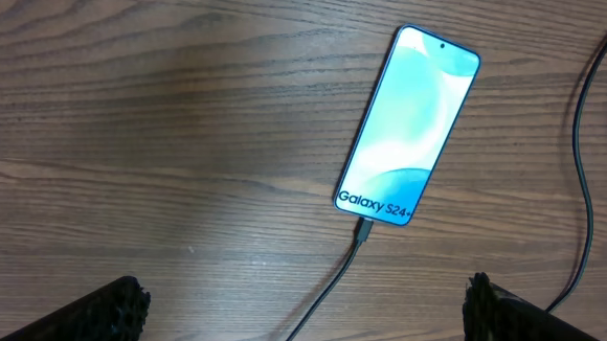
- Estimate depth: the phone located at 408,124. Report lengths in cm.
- 28.5cm, roughly.
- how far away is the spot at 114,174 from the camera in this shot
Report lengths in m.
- Depth: 0.275m.
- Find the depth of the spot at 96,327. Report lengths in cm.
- That's 7.5cm.
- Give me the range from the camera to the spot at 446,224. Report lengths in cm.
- The depth is 32.8cm.
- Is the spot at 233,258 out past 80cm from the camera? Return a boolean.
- false
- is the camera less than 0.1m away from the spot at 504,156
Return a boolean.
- false
